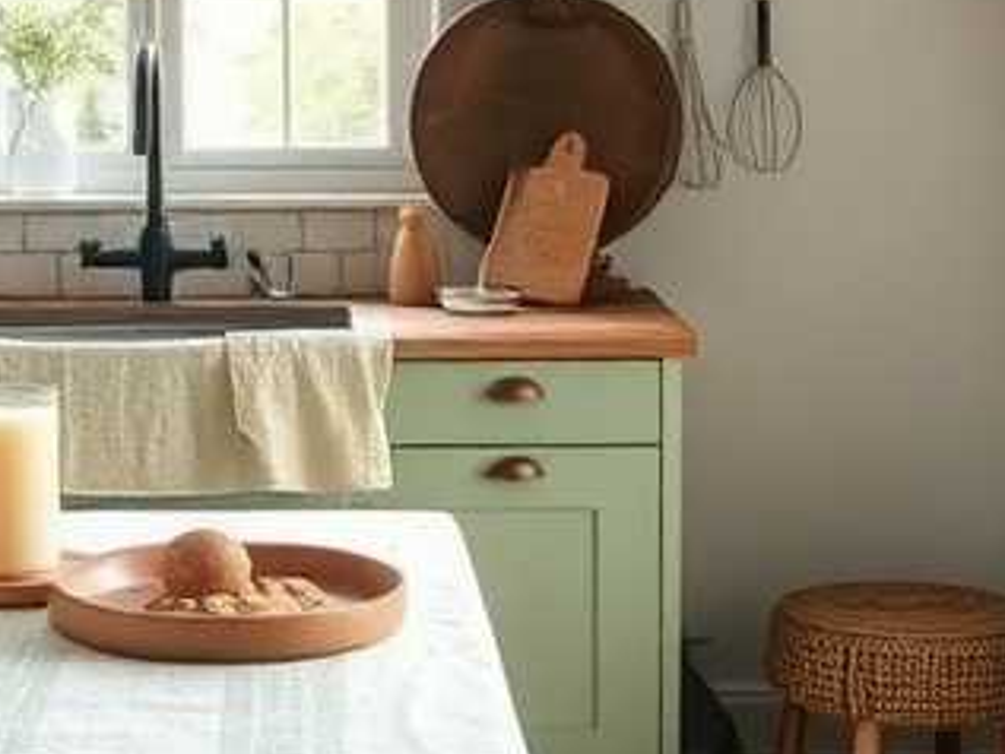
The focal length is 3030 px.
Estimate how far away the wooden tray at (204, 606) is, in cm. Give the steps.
Edge pixels: (47, 597), (406, 597)
Real size ≈ 34.8 cm
Size in the image = 406 − 47 = 359 px
Distance = focal length × real size / size in the image = 3030 × 34.8 / 359 = 293.7 cm
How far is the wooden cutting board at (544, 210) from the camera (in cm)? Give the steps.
Edge pixels: (580, 136), (524, 306)
Real size ≈ 31.7 cm
Size in the image = √((580 − 524)² + (306 − 136)²) = 179 px
Distance = focal length × real size / size in the image = 3030 × 31.7 / 179 = 536.6 cm
